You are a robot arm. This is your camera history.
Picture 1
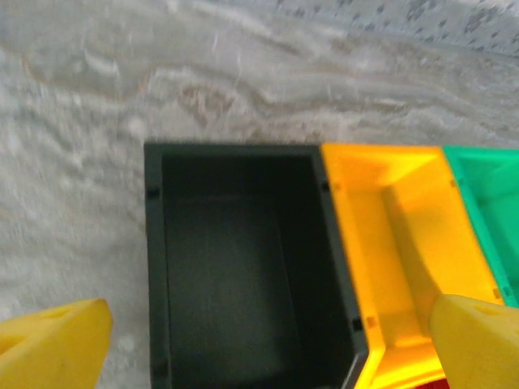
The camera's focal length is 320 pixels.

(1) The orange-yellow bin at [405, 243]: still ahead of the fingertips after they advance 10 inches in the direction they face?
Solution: no
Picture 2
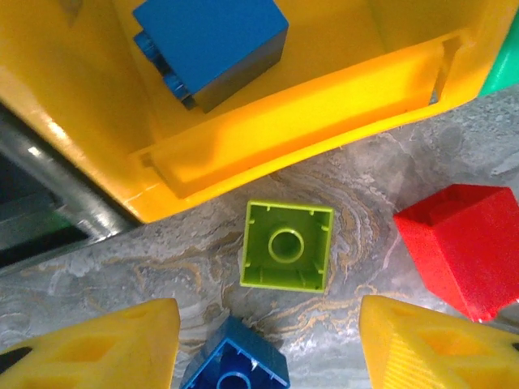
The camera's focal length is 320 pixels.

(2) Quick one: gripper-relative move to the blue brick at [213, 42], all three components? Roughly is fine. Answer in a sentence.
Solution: I can touch the blue brick at [213, 42] with my fingertips by moving 1 inch to the left, 3 inches up and 2 inches forward.
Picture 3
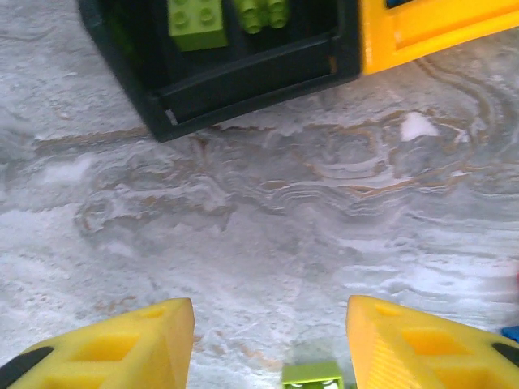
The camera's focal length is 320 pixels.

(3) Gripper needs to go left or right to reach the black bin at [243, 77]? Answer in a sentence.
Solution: Compared with the jaws, the black bin at [243, 77] is off to the left.
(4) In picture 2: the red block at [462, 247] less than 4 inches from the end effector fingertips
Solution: yes
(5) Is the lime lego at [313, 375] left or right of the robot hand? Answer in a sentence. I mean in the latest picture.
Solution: Aligning the TCP with the lime lego at [313, 375] requires a shift to the right.
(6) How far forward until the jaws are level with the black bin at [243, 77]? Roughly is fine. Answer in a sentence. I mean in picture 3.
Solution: The along-axis distance from the fingertips to the black bin at [243, 77] works out to 4 inches.
